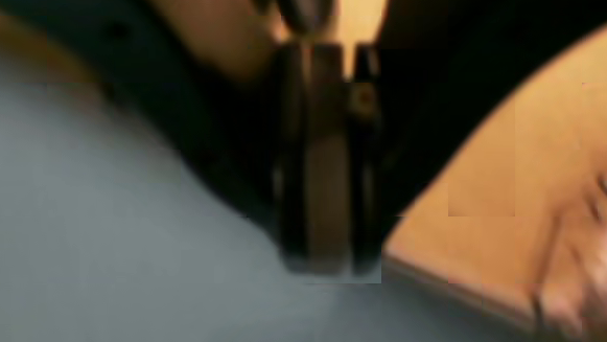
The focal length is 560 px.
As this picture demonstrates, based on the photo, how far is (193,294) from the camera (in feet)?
0.561

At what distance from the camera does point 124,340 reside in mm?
167

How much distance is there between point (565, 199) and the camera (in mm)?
805

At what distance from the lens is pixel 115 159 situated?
19.3 cm

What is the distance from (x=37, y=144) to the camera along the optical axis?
7.86 inches

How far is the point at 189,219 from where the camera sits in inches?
7.09

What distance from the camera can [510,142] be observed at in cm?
84.3

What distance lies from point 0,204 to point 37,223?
16mm

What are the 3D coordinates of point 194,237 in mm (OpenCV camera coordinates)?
(-35, 21, 177)

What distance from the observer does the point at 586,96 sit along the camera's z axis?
0.837 metres

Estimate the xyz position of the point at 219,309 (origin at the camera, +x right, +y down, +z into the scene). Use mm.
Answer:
(-25, 42, 168)

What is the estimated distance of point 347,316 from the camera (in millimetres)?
161

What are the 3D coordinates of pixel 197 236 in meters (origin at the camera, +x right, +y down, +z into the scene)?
(-0.034, 0.021, 0.178)
